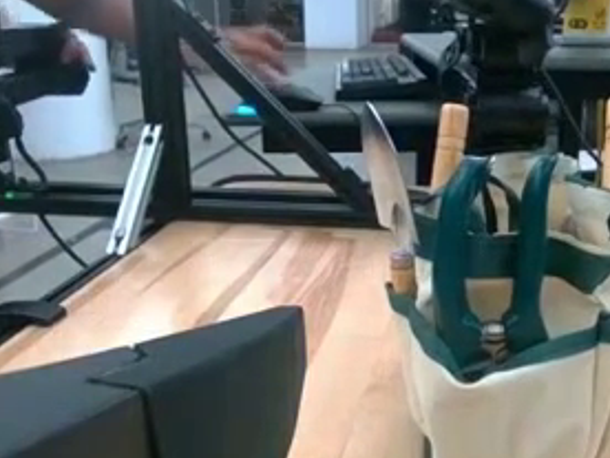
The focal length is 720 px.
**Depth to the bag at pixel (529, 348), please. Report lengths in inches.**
around 11.7 in

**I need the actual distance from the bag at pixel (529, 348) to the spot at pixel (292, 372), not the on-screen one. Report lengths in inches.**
around 8.7 in

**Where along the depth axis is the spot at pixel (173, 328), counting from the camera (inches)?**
around 22.4 in

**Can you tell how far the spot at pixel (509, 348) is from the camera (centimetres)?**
around 30.3 cm

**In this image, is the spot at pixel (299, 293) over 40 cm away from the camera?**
yes

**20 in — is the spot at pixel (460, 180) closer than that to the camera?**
yes

